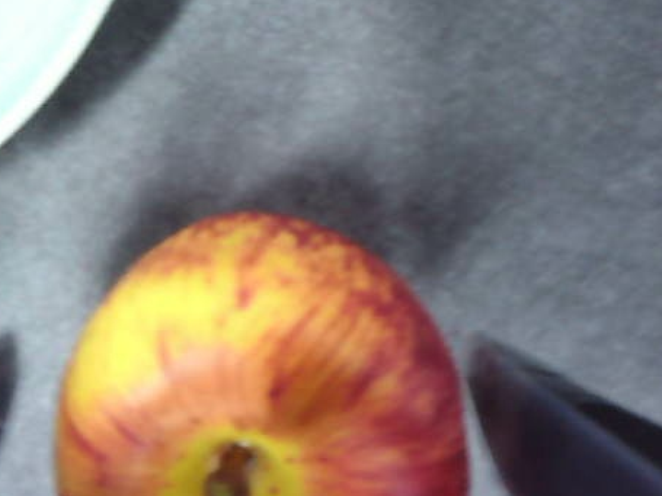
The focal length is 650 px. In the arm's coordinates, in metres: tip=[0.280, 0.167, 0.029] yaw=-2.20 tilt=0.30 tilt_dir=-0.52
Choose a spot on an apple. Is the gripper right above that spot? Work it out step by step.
Apple: at (256, 386)
Where the gripper would land: (245, 349)
Gap right in the picture ≈ 0.002 m
Gap up in the picture ≈ 0.007 m, after correcting for the viewing angle (in raw pixels, the point is below the landing spot)
Picture right, in the arm's axes = (cos(yaw), sin(yaw)) = (cos(-2.20), sin(-2.20)) = (-0.589, -0.808)
Picture up, in the arm's axes = (-sin(yaw), cos(yaw)) = (0.808, -0.589)
Move = gap right × picture right + gap up × picture up = 0.002 × (-0.589, -0.808) + 0.007 × (0.808, -0.589) = (0.004, -0.006) m
New position = tip + move = (0.280, 0.167) + (0.004, -0.006) = (0.284, 0.161) m
Length of the move = √(0.004² + (-0.006)²) = 0.007 m
Lined up (within 0.02 m)? 0.007 < 0.02, so yes
